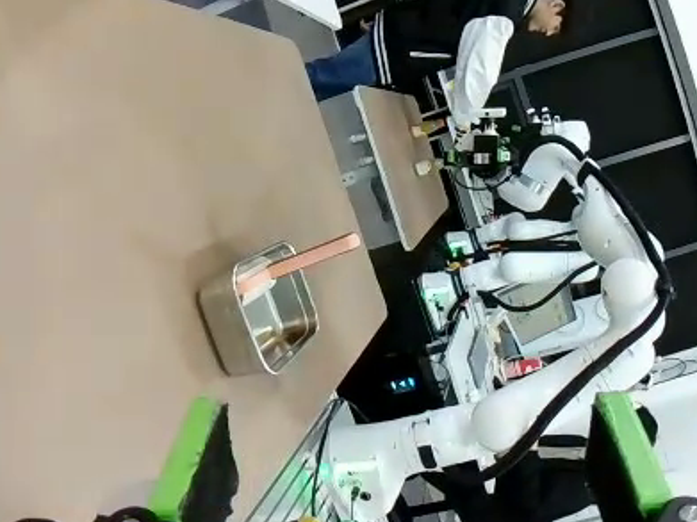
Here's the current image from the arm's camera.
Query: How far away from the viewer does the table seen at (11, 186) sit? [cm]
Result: About 46.7 centimetres
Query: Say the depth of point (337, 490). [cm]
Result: About 114.4 centimetres
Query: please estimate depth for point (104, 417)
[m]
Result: About 0.500 metres
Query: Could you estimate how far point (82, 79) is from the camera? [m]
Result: About 0.583 metres
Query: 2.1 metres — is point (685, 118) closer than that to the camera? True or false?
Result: False
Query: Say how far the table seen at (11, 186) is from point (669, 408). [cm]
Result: About 422.7 centimetres
